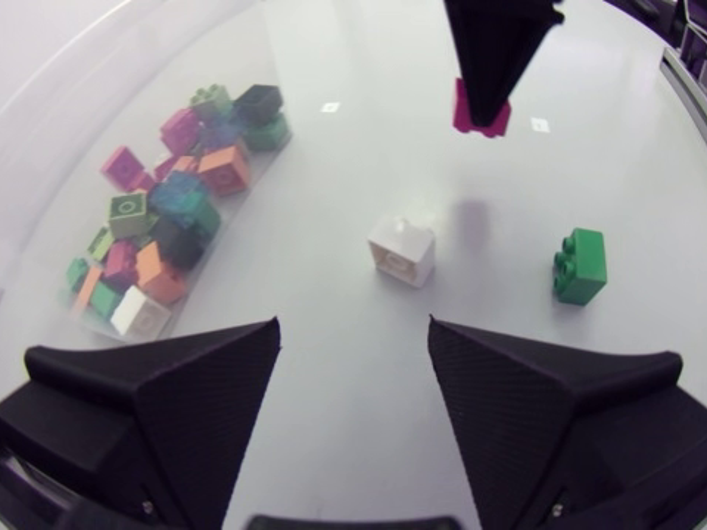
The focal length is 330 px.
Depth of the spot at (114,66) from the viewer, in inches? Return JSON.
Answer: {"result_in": 4.1}
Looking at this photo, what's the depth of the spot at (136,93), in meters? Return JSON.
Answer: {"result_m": 0.129}
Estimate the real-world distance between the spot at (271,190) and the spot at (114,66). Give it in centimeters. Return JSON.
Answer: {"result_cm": 16.1}
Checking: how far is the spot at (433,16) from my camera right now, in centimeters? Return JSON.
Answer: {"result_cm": 38.0}
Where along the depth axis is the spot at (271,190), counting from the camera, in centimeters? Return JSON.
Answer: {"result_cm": 25.5}
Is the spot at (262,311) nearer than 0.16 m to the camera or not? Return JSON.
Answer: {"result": false}
